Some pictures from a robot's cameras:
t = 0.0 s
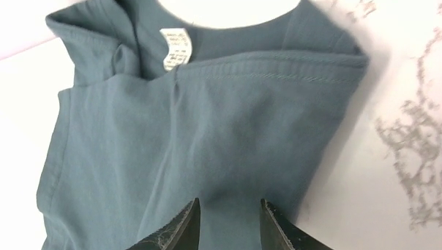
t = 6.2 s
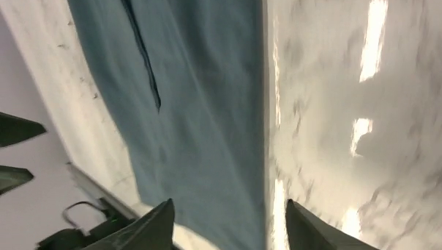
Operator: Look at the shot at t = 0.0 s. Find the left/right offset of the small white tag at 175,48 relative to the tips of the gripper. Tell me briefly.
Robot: 3.5 cm to the left, roughly.
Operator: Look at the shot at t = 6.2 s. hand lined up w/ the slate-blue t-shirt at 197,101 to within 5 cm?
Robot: yes
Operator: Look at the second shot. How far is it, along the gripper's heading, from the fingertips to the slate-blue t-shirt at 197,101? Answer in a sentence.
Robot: I'd say 10.3 cm.
